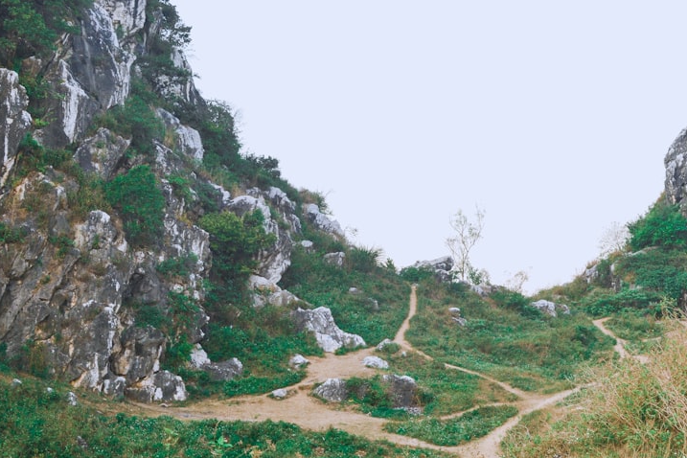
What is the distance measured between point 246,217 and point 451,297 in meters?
15.4

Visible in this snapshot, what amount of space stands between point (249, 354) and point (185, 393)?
3.94 metres

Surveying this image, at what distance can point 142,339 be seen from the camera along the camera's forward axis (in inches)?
766

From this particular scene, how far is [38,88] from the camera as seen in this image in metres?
20.8

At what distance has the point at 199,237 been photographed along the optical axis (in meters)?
25.8

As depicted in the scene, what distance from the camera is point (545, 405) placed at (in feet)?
55.2

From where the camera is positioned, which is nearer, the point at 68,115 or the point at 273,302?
the point at 68,115

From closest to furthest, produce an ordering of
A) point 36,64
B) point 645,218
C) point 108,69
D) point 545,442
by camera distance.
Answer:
point 545,442
point 36,64
point 108,69
point 645,218

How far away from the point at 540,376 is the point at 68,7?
25.0 meters

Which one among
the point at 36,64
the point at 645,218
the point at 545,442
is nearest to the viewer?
the point at 545,442

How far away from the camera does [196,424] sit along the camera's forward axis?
15059 mm

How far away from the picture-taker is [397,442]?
14725 millimetres

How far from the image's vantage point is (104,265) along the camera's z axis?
1957 cm

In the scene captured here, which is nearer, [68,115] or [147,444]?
[147,444]

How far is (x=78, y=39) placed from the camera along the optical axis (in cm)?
2398

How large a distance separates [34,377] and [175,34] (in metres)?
29.4

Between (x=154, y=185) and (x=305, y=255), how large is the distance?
13.3 metres

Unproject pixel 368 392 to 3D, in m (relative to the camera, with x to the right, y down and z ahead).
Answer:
(0.93, 6.03, 19.32)

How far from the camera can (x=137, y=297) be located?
2078 centimetres

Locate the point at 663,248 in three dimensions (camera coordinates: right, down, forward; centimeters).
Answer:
(2342, 144, 3708)

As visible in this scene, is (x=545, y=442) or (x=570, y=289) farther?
(x=570, y=289)

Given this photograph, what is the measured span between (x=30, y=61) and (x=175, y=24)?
67.4 feet

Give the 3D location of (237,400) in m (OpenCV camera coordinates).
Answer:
(-3.78, 6.16, 19.22)
